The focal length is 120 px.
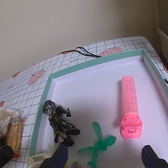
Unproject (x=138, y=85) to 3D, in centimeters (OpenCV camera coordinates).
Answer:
(9.9, -0.1, 21.3)

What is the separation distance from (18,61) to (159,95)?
2.122 feet

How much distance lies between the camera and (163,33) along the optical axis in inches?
12.99

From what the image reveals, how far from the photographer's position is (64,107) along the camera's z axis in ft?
0.792

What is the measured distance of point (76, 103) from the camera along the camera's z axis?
23.5cm

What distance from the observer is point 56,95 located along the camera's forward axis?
279mm

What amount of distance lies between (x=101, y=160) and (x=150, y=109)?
0.108 m

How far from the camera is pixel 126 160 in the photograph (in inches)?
5.05

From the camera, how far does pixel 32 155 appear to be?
16.4 cm

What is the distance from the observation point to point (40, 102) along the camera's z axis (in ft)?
0.792

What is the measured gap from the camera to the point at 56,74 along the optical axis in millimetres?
303

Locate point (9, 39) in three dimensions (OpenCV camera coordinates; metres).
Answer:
(-0.369, -0.243, 0.506)

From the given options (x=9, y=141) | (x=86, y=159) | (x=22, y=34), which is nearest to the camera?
(x=86, y=159)

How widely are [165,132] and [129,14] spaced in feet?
1.412

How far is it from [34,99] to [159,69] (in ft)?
1.042

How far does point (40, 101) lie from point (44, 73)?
179 mm

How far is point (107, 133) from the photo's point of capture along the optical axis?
168 millimetres

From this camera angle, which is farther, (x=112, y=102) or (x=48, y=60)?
(x=48, y=60)

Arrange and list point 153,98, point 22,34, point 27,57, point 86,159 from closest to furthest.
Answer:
1. point 86,159
2. point 153,98
3. point 22,34
4. point 27,57

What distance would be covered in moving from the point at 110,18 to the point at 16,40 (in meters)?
0.427

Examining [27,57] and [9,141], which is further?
[27,57]

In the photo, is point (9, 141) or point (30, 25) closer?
point (9, 141)

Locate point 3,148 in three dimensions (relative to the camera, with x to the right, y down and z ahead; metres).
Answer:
(-0.098, 0.066, 0.107)
